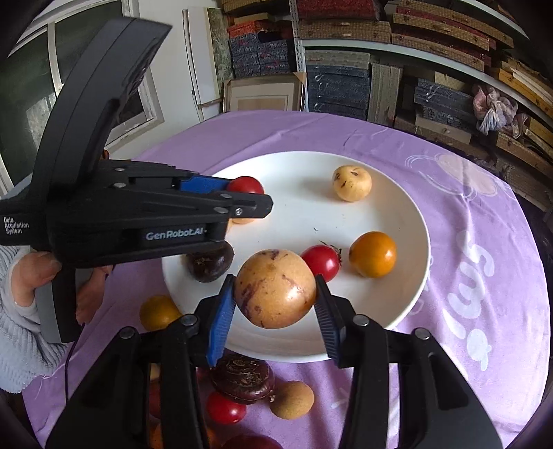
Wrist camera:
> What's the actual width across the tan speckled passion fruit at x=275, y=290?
A gripper closing on the tan speckled passion fruit at x=275, y=290 needs an opening of about 41mm.
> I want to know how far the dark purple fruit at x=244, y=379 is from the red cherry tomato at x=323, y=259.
Measured point to point, the dark purple fruit at x=244, y=379 and the red cherry tomato at x=323, y=259 are 101mm apart.
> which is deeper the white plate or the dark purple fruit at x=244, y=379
Between the white plate and the dark purple fruit at x=244, y=379, the one lying at greater depth is the white plate.
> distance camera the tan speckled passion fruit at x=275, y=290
The distance between the lens and the tan speckled passion fruit at x=275, y=290 is 97mm.
